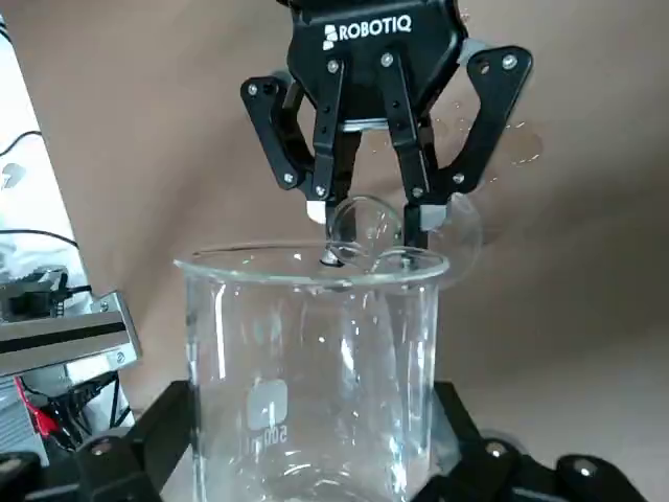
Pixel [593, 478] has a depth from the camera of 86 mm.
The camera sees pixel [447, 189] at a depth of 176 mm.
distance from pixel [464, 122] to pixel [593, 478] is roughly 312 mm
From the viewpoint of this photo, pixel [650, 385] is 302 mm away.
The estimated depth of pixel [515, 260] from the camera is 332 mm.
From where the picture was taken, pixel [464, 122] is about 346 mm away.
